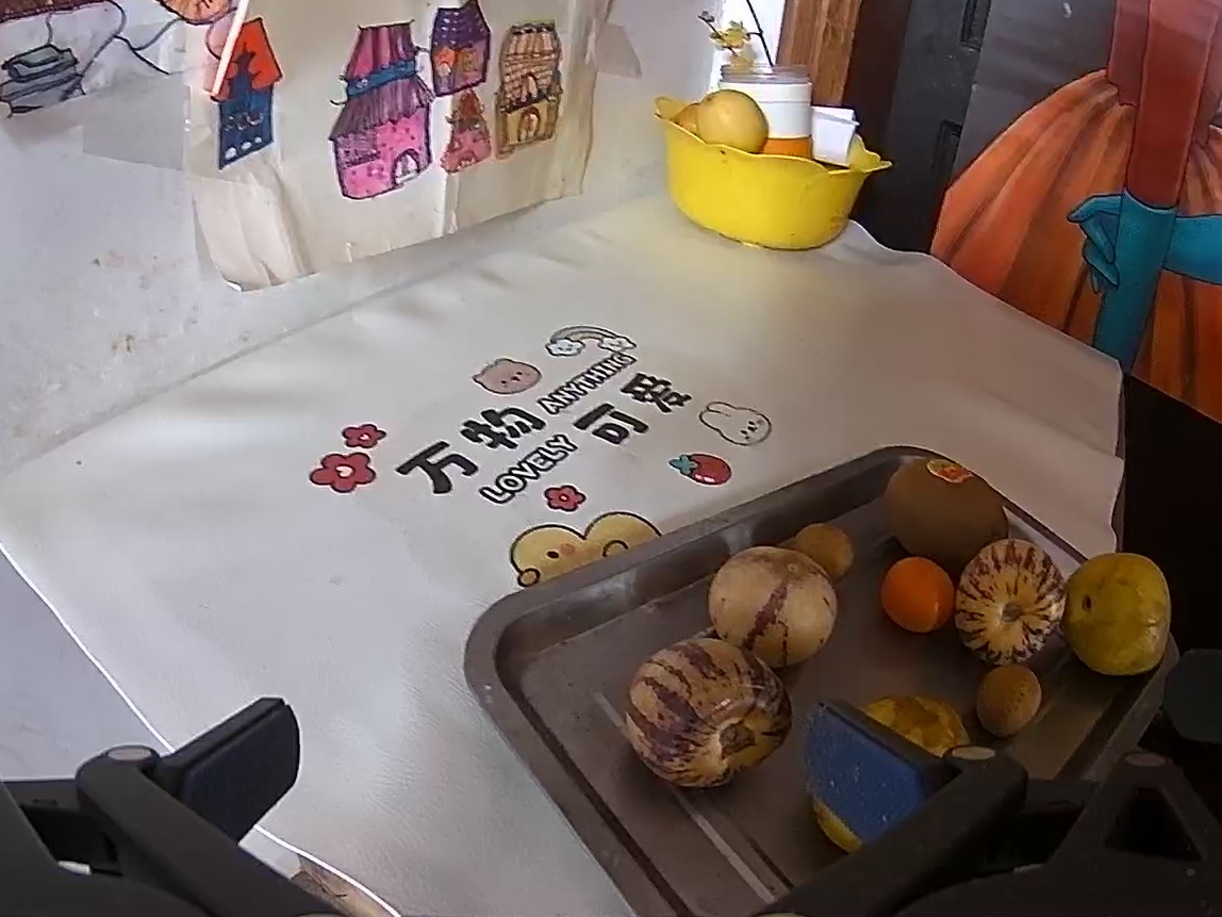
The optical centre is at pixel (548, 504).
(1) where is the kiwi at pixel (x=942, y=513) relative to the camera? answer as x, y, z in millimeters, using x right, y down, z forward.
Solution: (179, -1, 331)
